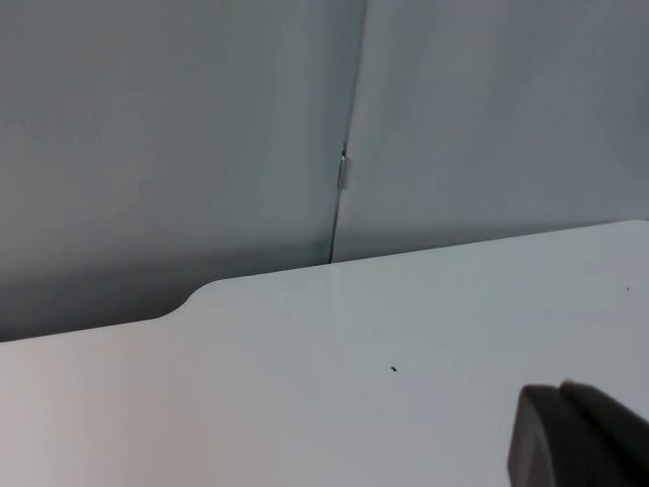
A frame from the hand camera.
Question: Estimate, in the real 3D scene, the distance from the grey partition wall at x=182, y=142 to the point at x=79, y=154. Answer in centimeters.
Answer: around 7.8 centimeters

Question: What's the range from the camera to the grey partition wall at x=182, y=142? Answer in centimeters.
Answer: around 49.2 centimeters

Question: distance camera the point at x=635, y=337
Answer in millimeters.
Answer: around 598 millimeters

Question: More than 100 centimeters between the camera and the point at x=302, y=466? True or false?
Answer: false

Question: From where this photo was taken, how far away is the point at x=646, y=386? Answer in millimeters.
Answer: around 575 millimeters

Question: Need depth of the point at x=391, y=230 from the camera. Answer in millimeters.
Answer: around 652 millimeters

